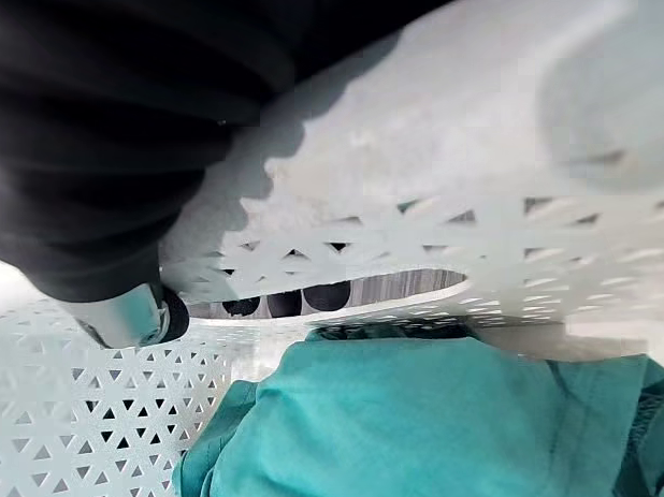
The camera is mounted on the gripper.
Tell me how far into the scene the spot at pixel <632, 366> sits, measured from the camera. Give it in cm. The spot at pixel <632, 366> sits about 12.9 cm away.
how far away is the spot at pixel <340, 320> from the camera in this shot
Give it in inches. 6.7 in.
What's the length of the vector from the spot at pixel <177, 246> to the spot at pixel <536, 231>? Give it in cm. Close to 8.4 cm.
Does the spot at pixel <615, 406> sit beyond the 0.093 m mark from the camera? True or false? True.
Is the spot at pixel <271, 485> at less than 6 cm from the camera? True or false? False.
